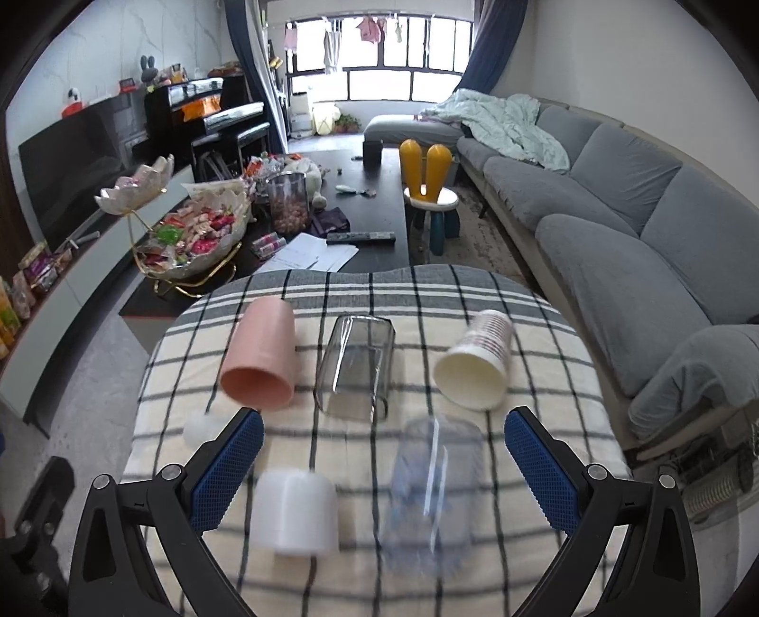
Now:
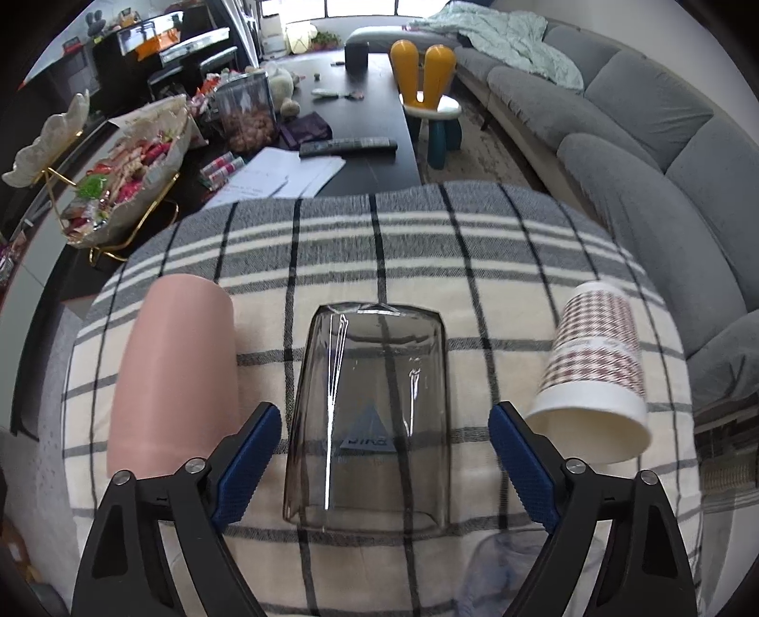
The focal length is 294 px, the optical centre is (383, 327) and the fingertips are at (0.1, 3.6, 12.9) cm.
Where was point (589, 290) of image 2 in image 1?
[483, 313]
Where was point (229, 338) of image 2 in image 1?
[293, 335]
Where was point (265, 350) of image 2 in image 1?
[308, 344]
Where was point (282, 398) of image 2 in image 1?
[315, 366]
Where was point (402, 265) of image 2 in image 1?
[382, 309]
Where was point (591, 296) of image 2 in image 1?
[483, 316]
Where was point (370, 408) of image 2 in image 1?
[357, 372]
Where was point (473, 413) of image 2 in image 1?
[412, 378]
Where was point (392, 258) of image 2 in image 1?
[378, 306]
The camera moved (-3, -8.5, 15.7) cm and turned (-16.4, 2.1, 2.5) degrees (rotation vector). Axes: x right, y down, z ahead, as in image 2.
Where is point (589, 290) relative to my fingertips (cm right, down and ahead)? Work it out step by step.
Same point in image 1: (483, 313)
Lens distortion: too large to triangulate
Depth ≈ 14.3 cm
Right of the camera ≈ 12.3 cm
Down from the camera ≈ -2.2 cm
From the fingertips = (right, down, depth) - fingertips = (12.3, -2.2, 14.3) - (0.1, 3.6, 12.9) = (12.2, -5.8, 1.4) cm
Between the fingers? no
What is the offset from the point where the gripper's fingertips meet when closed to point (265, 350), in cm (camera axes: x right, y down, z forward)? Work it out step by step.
Same point in image 1: (308, 344)
Lens distortion: small
Without the rotation = (308, 344) rotated by (16.4, -2.1, -2.5) degrees = (293, 262)
Parallax in y = 262 - 350 = -88 px
Pixels from centre = 262 - 327 = -65 px
Depth = (focal length * move down - pixels from centre * move ahead) / parallax = (294 * (-8.5) - (-65) * 15.7) / (-88) = (-2499 - (-1020.5)) / (-88) = -1478.5 / (-88) = 16.8 cm
Right of the camera ≈ -7.2 cm
Down from the camera ≈ 1.4 cm
From the fingertips = (right, down, depth) - fingertips = (-7.2, 1.4, 16.8) - (0.1, 3.6, 12.9) = (-7.3, -2.2, 3.9) cm
Between the fingers? no
